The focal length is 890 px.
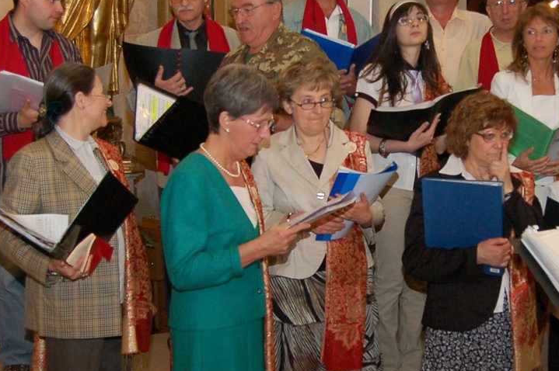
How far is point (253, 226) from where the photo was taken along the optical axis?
2.90 meters

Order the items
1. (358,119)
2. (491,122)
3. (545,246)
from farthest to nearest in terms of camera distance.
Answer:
(358,119) > (491,122) > (545,246)

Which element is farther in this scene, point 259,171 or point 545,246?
point 259,171

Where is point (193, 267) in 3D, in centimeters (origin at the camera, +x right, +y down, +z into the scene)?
(-25, 25, 272)

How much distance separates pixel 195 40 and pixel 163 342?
63.6 inches

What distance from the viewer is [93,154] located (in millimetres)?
3264

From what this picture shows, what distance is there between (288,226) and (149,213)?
3.52m

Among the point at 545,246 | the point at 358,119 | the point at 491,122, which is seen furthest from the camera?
the point at 358,119

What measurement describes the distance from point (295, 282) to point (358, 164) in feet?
1.67

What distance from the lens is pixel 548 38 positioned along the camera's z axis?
382 centimetres

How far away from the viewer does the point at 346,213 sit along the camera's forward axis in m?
3.04

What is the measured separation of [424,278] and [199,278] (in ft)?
2.71

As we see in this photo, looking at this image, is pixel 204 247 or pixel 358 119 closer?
pixel 204 247

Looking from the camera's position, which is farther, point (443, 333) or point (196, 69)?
point (196, 69)

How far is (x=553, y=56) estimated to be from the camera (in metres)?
3.92

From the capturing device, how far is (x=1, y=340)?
175 inches

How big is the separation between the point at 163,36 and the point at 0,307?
1.57 m

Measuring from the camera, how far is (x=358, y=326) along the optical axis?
3355 mm

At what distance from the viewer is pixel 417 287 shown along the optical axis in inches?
156

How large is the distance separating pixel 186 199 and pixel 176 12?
2064 mm

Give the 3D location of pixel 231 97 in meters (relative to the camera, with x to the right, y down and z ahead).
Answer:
(-0.15, -0.28, 2.82)

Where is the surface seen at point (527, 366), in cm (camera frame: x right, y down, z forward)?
(89, 65, 313)

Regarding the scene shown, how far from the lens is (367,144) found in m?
3.47
